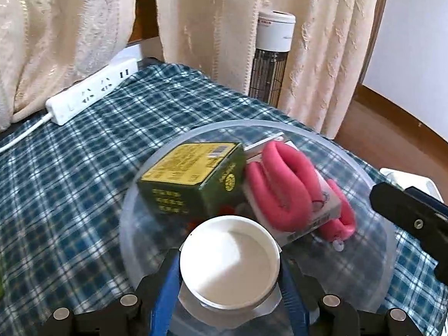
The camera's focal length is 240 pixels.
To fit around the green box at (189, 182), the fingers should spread 8.3 cm.
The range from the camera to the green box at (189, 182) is 15.2 cm.
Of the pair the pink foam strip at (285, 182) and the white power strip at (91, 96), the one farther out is the white power strip.
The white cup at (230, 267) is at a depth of 11.2 cm.
